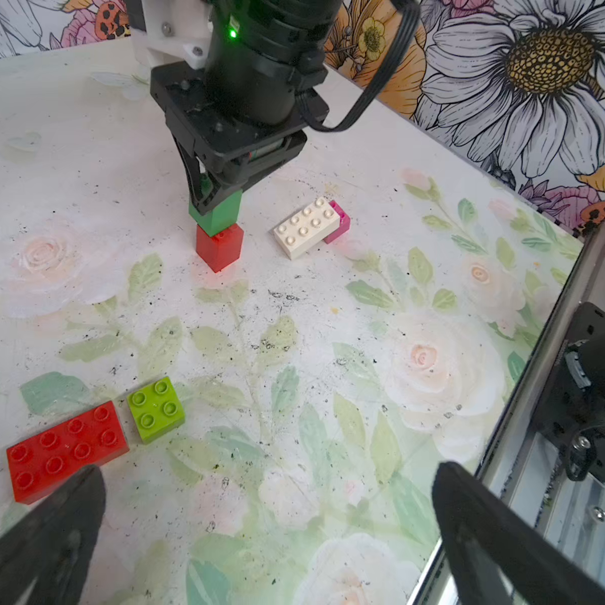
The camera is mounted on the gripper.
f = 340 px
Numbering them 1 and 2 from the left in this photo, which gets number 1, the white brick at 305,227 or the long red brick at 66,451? the long red brick
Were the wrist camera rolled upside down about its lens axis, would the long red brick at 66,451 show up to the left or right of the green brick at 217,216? right
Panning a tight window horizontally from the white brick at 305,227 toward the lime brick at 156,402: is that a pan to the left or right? left
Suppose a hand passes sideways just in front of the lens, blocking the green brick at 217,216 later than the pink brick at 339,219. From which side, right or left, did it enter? right
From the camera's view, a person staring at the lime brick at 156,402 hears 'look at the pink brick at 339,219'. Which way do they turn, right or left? right
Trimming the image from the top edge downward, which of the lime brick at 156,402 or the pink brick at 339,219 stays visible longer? the lime brick
